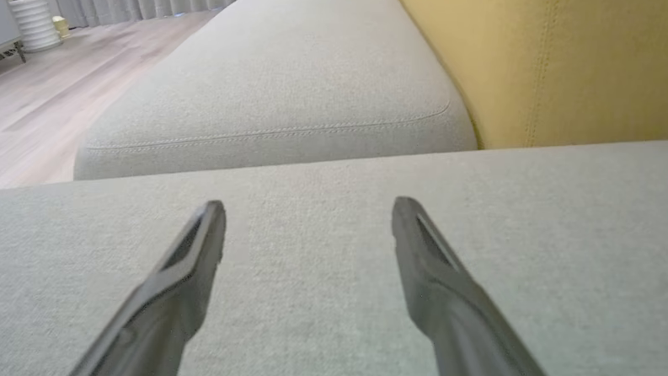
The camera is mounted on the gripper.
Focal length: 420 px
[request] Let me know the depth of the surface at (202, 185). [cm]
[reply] Roughly 34.9 centimeters
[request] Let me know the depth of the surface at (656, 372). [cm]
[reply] Roughly 17.2 centimeters
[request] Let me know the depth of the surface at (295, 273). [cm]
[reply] Roughly 23.1 centimeters
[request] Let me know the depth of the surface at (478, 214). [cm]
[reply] Roughly 26.7 centimeters
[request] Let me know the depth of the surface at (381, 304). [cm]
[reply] Roughly 20.9 centimeters
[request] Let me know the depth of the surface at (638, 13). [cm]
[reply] Roughly 37.4 centimeters
